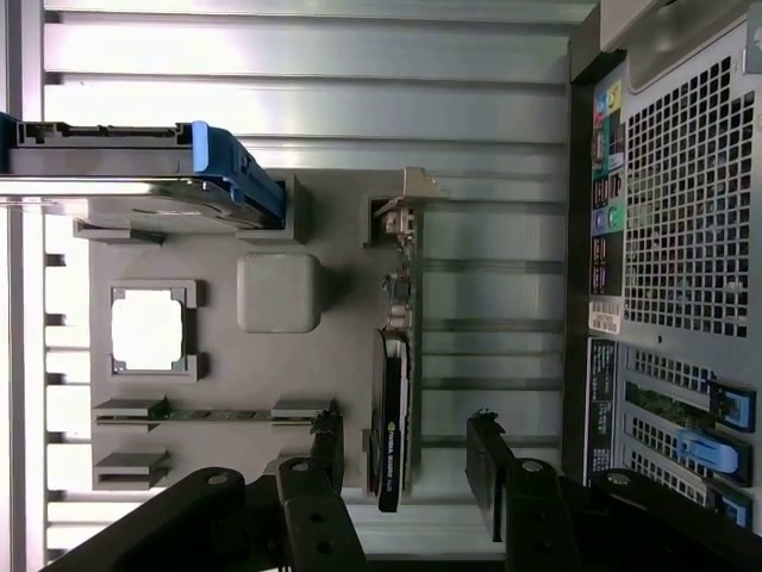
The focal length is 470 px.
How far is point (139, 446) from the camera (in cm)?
30.6
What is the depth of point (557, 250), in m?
0.311
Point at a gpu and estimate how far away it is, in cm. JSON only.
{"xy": [392, 411], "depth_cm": 23.4}
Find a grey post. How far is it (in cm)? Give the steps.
Pixel: (276, 292)
Endpoints: (237, 291), (322, 291)
Span in pixels = 322 - 237 = 85 px
Physical span ≈ 3.0 cm
Depth = focal length · physical span / span in pixels = 470 · 3.0 / 85 = 16.6 cm
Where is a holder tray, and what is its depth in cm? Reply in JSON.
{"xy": [339, 359], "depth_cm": 30.9}
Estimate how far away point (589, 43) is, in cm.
26.9
